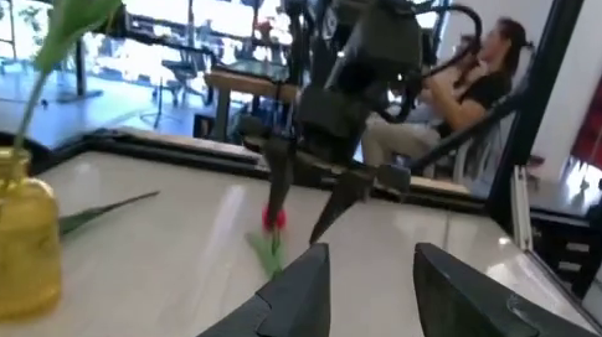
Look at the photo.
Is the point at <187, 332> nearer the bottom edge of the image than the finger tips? Yes.
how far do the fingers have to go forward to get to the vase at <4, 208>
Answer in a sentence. I'd say 17.1 cm.
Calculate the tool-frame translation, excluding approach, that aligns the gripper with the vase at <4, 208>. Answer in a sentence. The gripper should go 25.2 cm left and 5.4 cm down.
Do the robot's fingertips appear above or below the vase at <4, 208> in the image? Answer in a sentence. In the image, the robot's fingertips are below the vase at <4, 208>.
